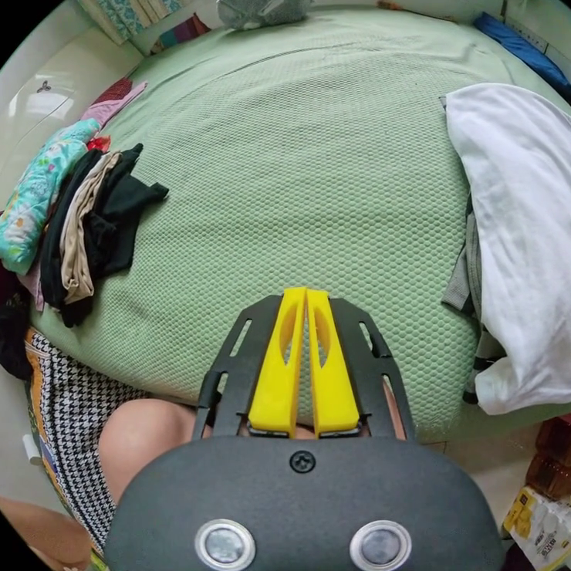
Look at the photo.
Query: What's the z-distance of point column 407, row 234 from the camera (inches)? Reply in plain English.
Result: Approximately 8.4 inches.
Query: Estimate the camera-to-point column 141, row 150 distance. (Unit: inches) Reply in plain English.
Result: Point column 141, row 150 sits about 15.8 inches away.
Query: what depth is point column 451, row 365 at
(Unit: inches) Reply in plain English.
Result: The depth is 6.8 inches.
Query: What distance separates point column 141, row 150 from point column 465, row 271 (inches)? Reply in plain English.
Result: Looks like 26.2 inches.
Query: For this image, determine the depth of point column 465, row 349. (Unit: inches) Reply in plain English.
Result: It's roughly 6.6 inches from the lens.
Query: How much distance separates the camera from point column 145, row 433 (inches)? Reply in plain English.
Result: The depth is 8.8 inches.
